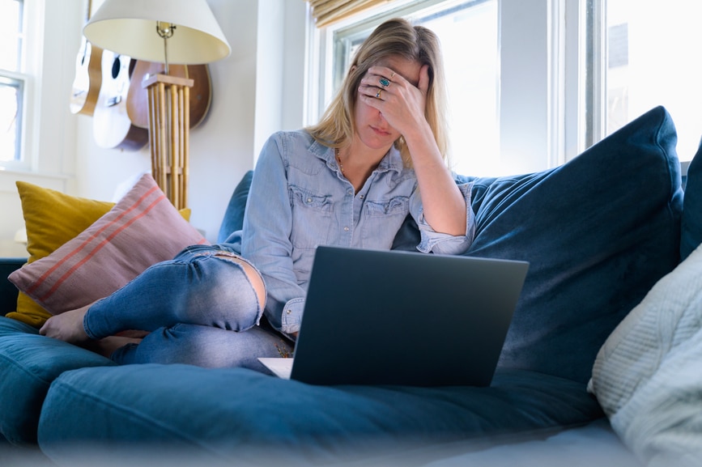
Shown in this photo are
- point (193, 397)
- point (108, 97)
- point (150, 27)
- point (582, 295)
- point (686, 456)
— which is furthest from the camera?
point (108, 97)

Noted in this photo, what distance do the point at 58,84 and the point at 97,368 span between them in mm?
3525

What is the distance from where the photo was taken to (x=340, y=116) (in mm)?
1486

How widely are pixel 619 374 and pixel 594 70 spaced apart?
1.12 meters

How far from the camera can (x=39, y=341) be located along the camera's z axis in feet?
4.01

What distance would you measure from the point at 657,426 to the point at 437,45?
3.46ft

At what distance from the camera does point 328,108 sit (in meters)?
1.54

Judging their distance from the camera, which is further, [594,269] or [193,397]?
[594,269]

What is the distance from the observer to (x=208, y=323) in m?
1.06

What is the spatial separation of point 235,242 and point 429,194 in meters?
0.60

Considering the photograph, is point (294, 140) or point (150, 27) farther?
point (150, 27)

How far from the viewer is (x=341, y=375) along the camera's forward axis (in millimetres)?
755

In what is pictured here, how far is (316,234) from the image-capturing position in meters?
1.37

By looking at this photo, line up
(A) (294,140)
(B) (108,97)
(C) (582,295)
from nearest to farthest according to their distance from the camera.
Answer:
(C) (582,295), (A) (294,140), (B) (108,97)

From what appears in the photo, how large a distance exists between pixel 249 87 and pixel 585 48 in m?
1.35

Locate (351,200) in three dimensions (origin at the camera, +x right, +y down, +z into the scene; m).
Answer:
(0.00, -0.07, 1.41)

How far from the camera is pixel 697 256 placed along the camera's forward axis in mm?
824

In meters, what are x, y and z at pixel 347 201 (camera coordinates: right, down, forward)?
(-0.01, -0.07, 1.41)

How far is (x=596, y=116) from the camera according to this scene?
1.66m

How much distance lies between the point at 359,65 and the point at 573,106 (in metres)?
0.61

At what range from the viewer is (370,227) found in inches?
55.1

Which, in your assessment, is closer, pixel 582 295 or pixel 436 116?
pixel 582 295

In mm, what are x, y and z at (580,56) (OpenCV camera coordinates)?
(608, -470, 1663)
